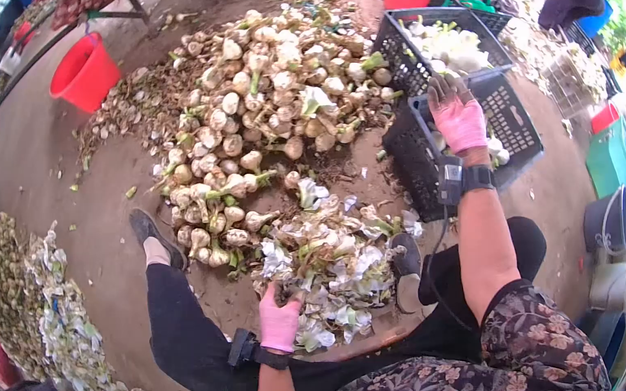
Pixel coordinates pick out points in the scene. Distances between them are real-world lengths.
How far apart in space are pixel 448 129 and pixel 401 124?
284 mm

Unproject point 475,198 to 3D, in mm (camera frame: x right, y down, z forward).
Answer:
(230, 8, 301)

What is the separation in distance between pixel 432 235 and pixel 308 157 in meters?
0.441

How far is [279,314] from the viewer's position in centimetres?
34.6

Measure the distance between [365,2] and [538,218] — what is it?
47.84 inches

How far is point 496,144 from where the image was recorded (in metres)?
0.665

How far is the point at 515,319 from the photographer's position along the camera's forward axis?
6.66 inches

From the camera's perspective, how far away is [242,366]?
316 millimetres

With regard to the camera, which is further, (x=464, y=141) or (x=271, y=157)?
(x=271, y=157)

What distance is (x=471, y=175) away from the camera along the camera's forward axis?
309 mm

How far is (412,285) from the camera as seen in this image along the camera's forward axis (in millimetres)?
588

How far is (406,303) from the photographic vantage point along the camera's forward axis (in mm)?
580

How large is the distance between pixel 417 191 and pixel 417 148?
14.4cm

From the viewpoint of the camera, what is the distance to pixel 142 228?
0.595 m

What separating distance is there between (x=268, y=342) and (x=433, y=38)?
0.957m

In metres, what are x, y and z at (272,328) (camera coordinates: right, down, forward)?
(-0.060, 0.201, 0.337)

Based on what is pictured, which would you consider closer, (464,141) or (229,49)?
(464,141)

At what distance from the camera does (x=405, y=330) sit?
46.7 cm

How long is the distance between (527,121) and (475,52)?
0.984 feet

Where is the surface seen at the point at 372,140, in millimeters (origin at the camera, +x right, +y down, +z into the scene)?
(183, -166, 736)

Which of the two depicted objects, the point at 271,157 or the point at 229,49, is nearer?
the point at 229,49
